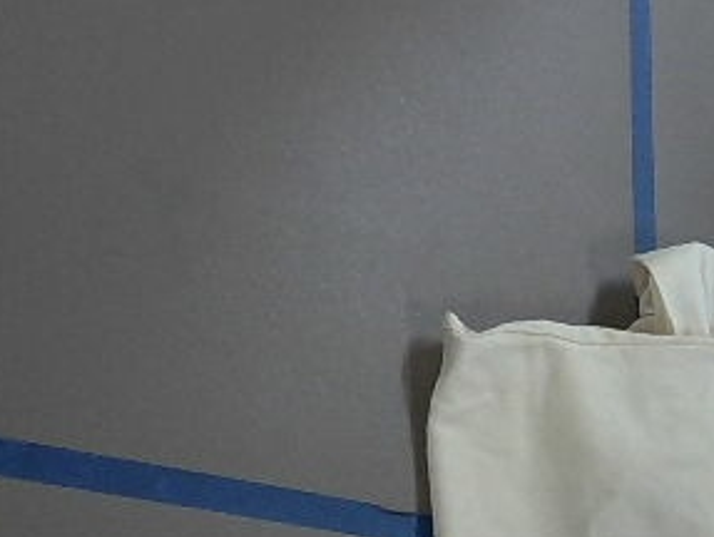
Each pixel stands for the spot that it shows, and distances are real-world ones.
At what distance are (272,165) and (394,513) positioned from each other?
114mm

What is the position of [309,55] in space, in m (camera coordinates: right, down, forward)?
(-0.016, -0.072, 0.387)

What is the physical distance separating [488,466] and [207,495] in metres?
0.088

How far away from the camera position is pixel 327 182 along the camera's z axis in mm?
374

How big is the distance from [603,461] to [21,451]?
177 millimetres

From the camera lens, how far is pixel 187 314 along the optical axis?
0.341 m

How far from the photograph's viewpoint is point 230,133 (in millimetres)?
366

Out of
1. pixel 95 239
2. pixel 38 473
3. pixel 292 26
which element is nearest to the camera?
pixel 38 473

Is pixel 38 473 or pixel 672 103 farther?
pixel 672 103

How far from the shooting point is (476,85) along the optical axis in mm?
412

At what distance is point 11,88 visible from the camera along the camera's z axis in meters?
0.341

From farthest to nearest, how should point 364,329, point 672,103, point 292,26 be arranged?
point 672,103, point 292,26, point 364,329

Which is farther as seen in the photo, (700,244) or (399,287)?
(700,244)

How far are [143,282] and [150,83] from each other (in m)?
0.065

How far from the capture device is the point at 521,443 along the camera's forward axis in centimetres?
36.3

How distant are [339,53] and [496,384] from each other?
0.405 ft

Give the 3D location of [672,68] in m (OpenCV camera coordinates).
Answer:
(0.126, -0.080, 0.455)

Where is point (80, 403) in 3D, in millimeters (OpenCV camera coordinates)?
(-76, 37, 321)

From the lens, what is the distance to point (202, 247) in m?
0.350

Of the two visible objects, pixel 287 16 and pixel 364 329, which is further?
pixel 287 16

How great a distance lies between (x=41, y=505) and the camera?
0.308 m

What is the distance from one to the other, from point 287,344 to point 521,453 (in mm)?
81

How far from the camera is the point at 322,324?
358 millimetres
